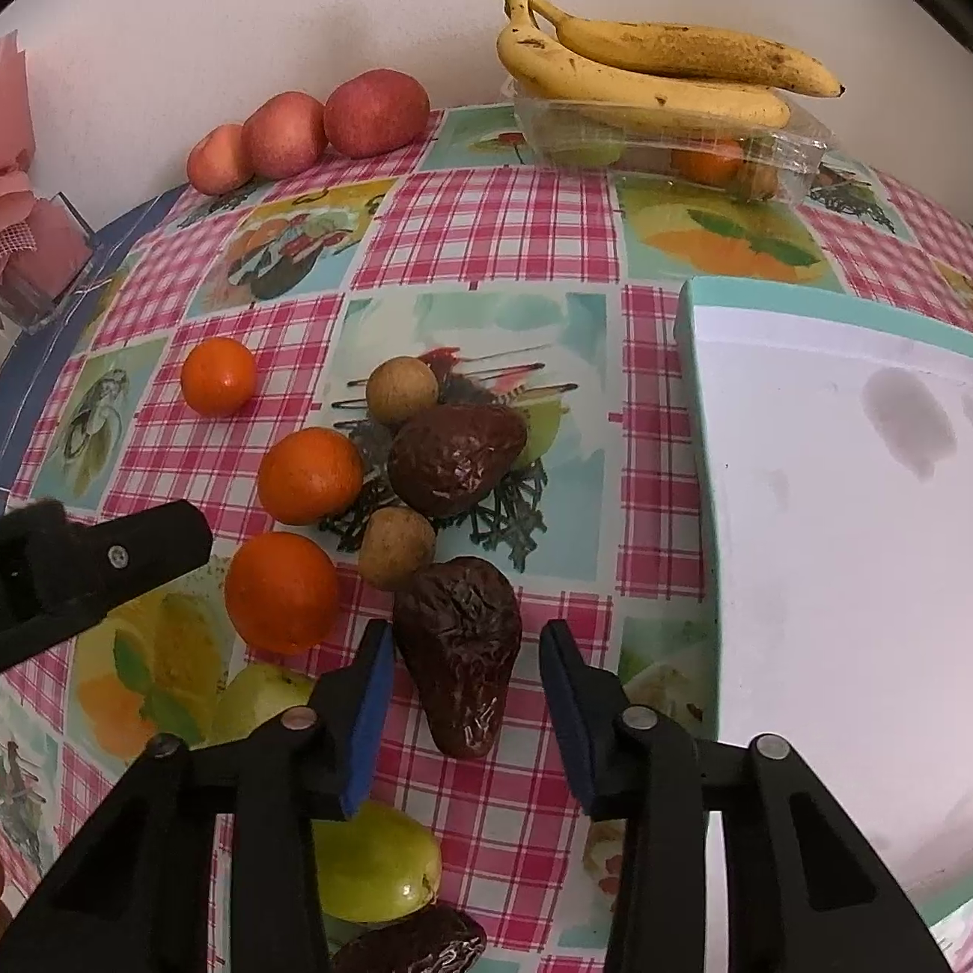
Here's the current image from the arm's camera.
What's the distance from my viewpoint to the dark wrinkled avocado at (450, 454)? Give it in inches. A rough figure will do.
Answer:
5 inches
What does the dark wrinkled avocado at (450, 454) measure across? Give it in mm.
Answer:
31 millimetres
